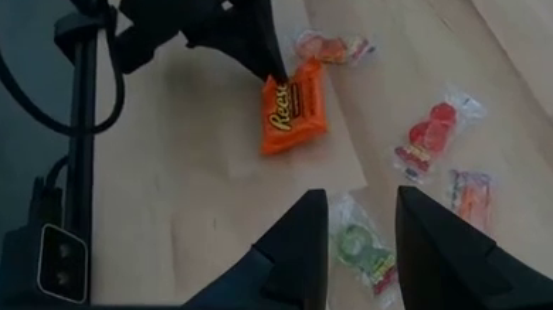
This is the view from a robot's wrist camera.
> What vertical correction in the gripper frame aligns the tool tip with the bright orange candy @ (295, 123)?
Down 6.0 cm.
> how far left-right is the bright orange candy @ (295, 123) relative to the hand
Left 1.9 cm.
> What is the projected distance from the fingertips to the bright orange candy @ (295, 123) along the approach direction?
Around 21.5 cm.
